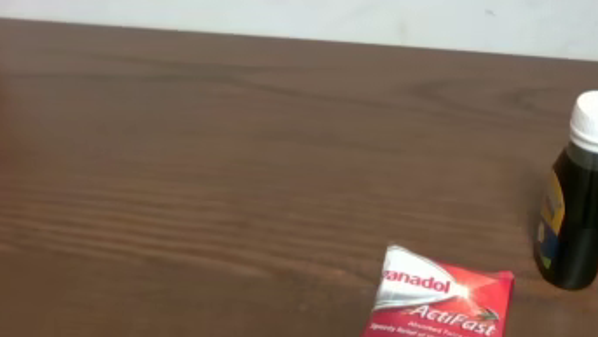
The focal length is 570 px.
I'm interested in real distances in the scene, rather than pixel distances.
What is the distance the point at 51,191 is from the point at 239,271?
0.535 ft

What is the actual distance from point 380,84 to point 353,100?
4.0 cm

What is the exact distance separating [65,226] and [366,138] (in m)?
0.22

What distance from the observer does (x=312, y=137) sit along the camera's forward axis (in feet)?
1.51

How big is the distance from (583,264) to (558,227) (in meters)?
0.03

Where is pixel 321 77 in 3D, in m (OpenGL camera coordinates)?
(0.023, 0.086, -0.545)

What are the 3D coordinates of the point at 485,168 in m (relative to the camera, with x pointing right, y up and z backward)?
(0.139, 0.000, -0.408)

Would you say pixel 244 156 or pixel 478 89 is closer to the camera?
pixel 244 156

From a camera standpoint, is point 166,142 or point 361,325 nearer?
point 361,325

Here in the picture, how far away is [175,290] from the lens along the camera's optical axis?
33.7 cm

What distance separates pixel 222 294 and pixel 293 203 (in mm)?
87

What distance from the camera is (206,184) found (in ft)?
1.37

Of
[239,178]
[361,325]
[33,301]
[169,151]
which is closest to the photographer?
[361,325]

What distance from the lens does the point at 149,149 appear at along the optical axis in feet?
1.51

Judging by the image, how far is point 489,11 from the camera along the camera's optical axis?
1.754 feet

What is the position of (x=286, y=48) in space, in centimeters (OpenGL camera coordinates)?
(-1.0, 12.4, -60.2)

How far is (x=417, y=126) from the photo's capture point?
0.46 m

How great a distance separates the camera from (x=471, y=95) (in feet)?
1.64

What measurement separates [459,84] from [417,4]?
96mm

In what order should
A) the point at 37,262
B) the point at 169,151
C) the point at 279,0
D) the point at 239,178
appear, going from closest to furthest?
the point at 37,262
the point at 239,178
the point at 169,151
the point at 279,0

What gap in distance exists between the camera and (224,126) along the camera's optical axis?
0.48 metres

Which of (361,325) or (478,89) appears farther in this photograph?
(478,89)

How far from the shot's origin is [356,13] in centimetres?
57.3
